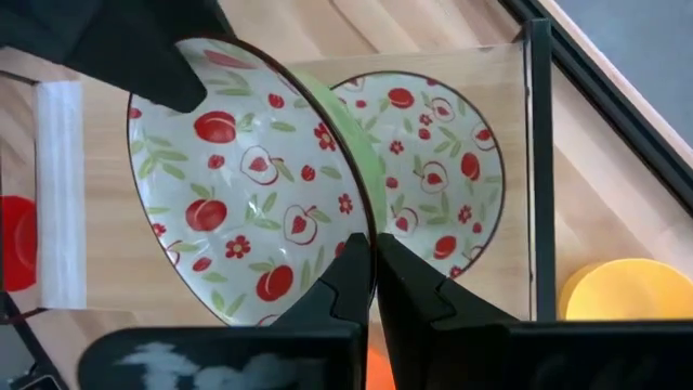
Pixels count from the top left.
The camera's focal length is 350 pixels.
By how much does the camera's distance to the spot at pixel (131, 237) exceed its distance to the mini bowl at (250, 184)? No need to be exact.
5in
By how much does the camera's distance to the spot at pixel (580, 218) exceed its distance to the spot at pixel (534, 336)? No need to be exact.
13in
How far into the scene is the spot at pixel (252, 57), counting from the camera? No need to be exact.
5in
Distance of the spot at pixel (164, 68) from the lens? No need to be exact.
4in
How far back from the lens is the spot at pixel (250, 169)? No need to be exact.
6in
